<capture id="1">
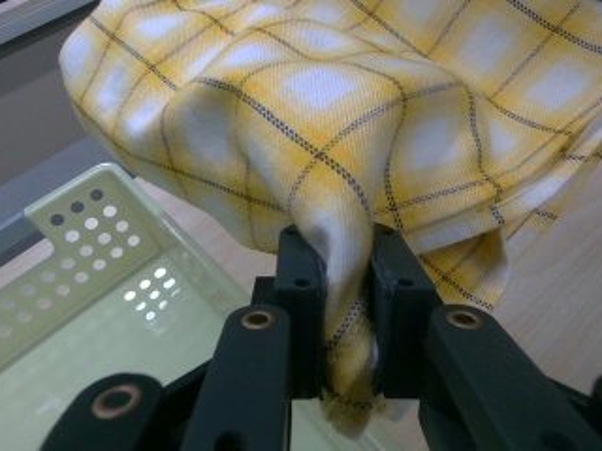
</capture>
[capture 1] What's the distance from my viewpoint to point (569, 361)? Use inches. 8
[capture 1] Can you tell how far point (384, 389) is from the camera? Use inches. 3
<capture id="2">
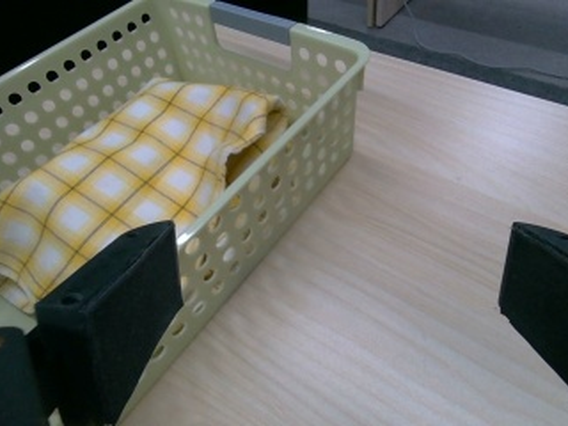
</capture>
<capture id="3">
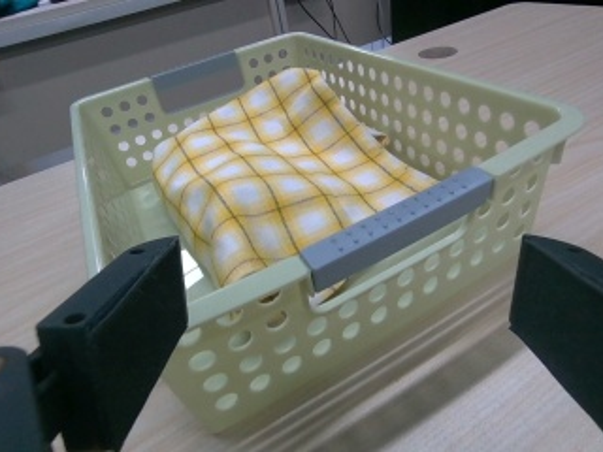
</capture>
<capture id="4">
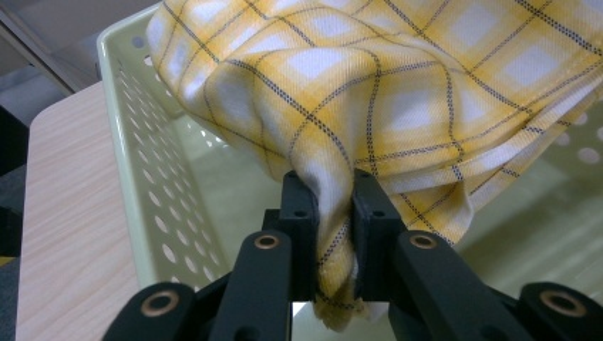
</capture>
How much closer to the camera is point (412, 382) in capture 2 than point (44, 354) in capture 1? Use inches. 4
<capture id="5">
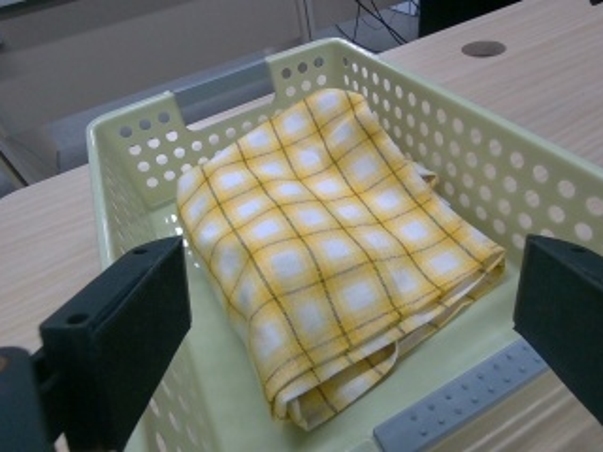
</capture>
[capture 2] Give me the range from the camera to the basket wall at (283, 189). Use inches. 9
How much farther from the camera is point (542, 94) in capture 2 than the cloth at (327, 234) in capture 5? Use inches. 41
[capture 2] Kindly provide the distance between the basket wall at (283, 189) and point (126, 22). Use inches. 8
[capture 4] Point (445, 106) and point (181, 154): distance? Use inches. 8
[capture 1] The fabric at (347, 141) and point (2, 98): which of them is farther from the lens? point (2, 98)
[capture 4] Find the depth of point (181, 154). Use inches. 9
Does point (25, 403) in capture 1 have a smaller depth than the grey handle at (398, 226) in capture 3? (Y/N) N.
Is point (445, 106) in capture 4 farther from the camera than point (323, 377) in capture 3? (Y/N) N.
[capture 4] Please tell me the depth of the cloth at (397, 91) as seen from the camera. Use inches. 4
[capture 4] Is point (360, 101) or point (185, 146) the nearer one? point (360, 101)
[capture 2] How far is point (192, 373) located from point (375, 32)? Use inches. 67
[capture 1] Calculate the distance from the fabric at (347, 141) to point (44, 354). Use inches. 12
